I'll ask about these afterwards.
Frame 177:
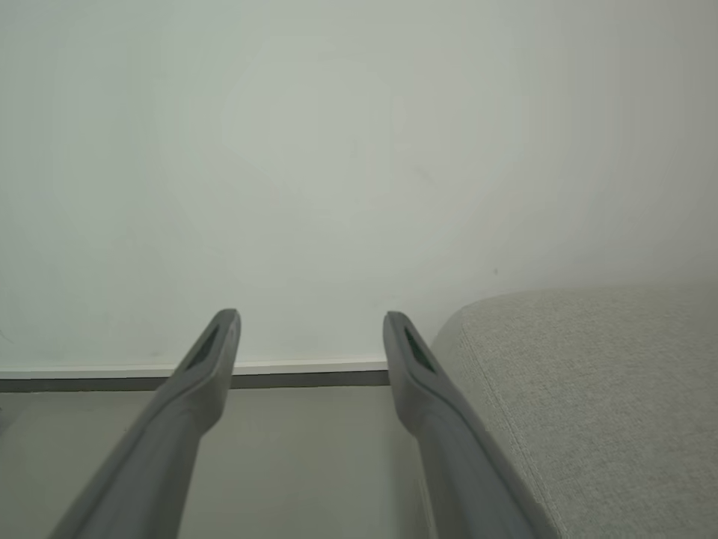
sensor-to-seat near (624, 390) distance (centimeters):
26.9
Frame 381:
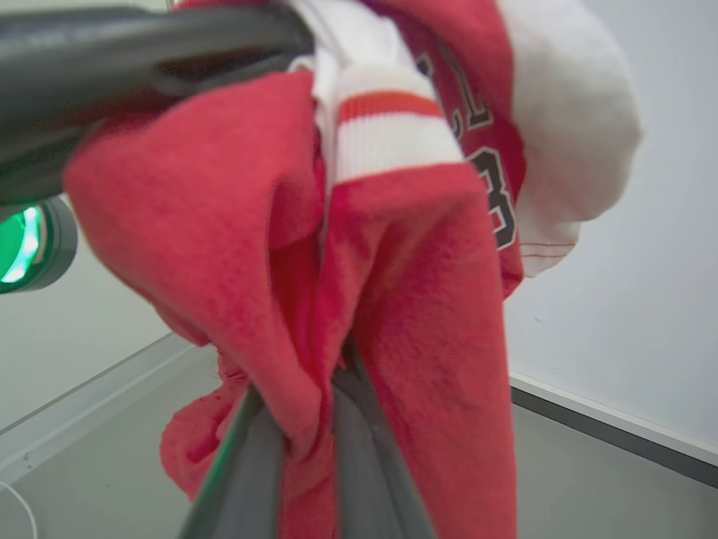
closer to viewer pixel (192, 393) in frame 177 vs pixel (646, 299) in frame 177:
pixel (192, 393) in frame 177
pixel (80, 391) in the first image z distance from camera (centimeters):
75.1
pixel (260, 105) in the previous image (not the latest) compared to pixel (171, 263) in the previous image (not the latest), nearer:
pixel (260, 105) in the previous image (not the latest)
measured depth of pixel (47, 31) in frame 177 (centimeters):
48.0
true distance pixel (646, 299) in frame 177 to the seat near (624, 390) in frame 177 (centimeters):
13.7
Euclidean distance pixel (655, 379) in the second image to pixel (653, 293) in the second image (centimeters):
14.5
